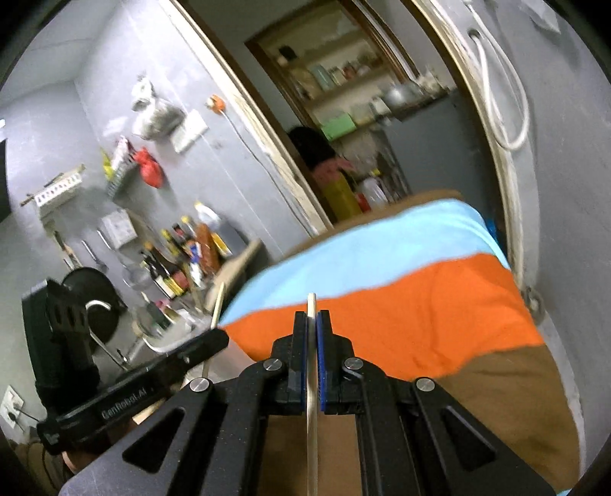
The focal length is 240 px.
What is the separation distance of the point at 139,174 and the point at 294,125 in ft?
4.29

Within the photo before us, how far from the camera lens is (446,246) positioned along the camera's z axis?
0.29 meters

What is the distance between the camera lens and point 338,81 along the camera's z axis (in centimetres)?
148.7

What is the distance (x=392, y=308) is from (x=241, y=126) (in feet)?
2.32

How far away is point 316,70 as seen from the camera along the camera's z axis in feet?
4.80

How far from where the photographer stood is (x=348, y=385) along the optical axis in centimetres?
7.2

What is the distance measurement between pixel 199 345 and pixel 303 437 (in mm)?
140

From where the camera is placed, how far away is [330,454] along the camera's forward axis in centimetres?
15.2

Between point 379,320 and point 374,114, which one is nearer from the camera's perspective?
point 379,320

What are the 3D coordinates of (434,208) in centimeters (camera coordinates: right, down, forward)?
(22.0, -8.5, 35.6)

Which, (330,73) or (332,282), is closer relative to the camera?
(332,282)

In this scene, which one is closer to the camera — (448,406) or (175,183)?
(448,406)

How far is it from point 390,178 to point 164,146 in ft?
4.48

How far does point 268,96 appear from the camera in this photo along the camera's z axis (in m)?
1.59

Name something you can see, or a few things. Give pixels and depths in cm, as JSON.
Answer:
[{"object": "chopstick", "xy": [311, 305], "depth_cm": 13.0}]

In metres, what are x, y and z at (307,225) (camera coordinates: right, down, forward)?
(0.003, -0.113, 0.822)

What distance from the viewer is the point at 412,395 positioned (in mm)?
63

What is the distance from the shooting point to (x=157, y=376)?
0.10 meters
